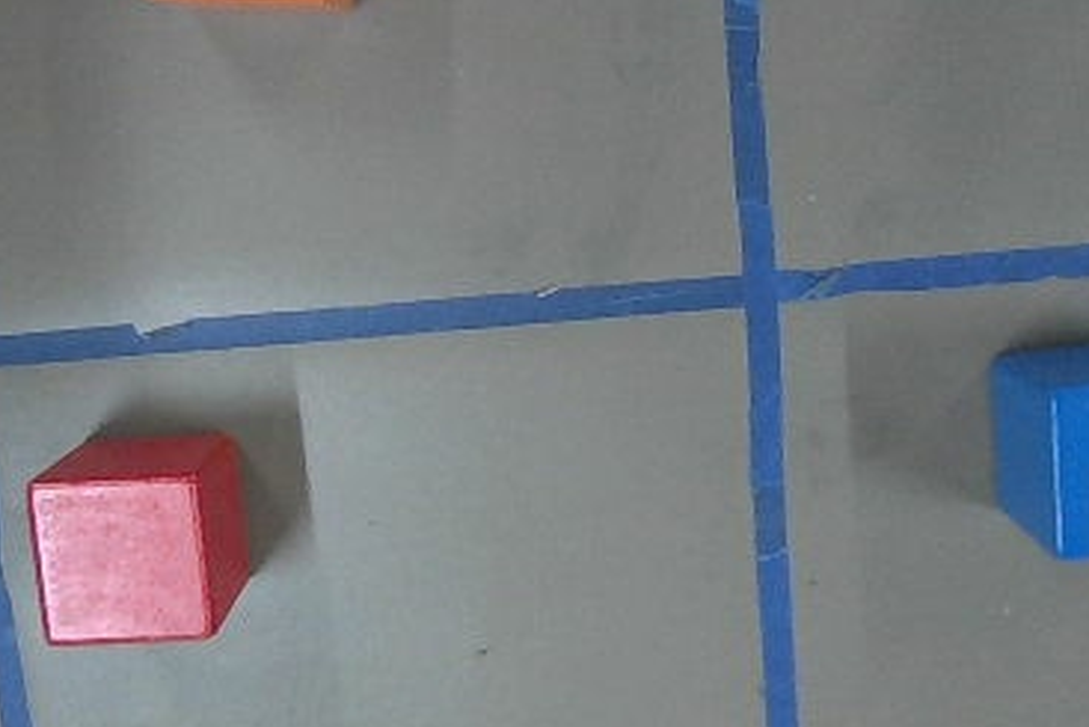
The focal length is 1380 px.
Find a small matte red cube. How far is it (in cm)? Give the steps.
Location: (140, 526)
Endpoints: (33, 546), (243, 534)
Size in the image = sqrt((243 - 33)**2 + (546 - 534)**2) = 210 px
True size ~ 6.1 cm
Distance = focal length * true size / size in the image = 1380 * 6.1 / 210 = 40.1 cm
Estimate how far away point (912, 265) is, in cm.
41.2
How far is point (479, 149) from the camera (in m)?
0.409
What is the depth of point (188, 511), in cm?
38.1
